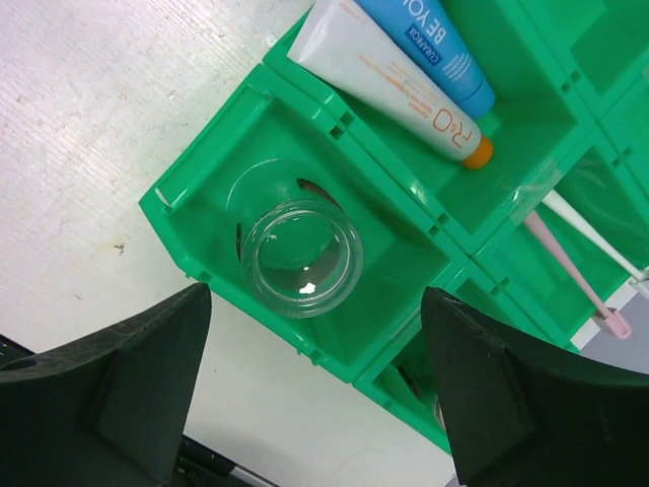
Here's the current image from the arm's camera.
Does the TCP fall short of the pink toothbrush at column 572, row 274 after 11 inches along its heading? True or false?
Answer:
False.
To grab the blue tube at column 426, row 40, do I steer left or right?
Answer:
Right.
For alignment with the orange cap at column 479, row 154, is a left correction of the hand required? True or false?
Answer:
False.
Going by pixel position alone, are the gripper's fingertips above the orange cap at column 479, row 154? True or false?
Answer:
False.
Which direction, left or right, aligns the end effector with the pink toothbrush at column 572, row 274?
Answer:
Right.
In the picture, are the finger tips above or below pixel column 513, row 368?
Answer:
Above.
